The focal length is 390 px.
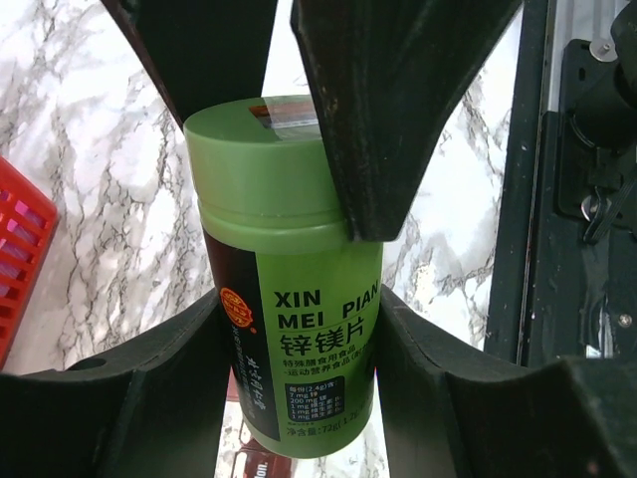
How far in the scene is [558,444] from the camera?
0.121 feet

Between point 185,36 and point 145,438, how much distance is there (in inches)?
3.50

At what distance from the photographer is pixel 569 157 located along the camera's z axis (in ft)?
1.190

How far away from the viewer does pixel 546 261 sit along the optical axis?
1.121ft

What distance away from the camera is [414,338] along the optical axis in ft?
0.299

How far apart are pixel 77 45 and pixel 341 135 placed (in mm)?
446

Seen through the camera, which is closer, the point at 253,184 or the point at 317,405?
the point at 253,184

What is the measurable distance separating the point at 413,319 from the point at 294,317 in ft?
0.106

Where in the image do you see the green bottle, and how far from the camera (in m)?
(288, 198), 0.079 m

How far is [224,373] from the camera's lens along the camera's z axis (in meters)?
0.126

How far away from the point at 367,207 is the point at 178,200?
0.301 meters

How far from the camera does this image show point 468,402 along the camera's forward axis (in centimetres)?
5.1

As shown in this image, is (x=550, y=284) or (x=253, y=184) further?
(x=550, y=284)

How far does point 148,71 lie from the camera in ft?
0.309

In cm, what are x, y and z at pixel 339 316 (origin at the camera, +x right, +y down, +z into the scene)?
(0.5, 1.8, 9.9)

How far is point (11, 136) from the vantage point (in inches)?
14.04

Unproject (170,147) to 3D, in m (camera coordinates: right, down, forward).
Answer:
(-0.139, -0.089, 0.359)
